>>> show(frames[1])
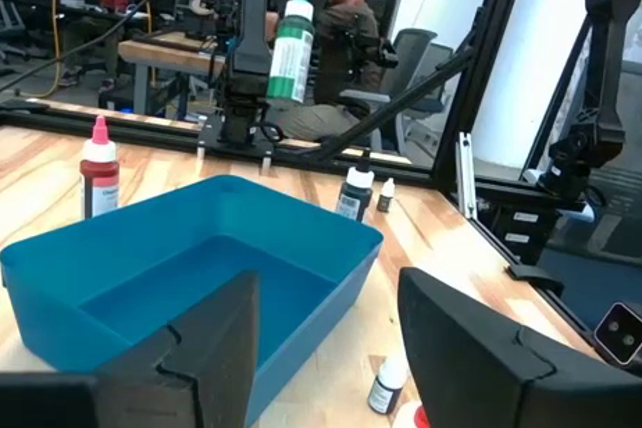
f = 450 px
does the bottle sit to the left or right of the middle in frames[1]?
left
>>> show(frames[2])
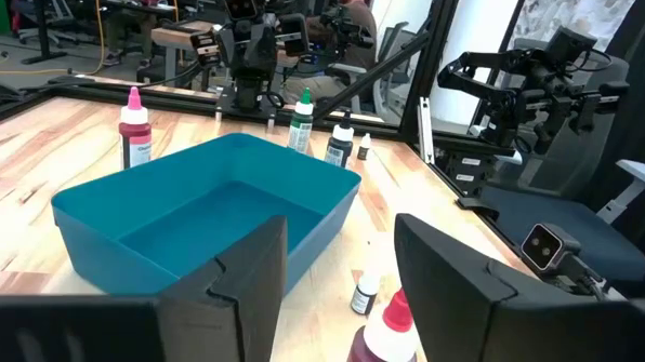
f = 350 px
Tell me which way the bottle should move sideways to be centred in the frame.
right
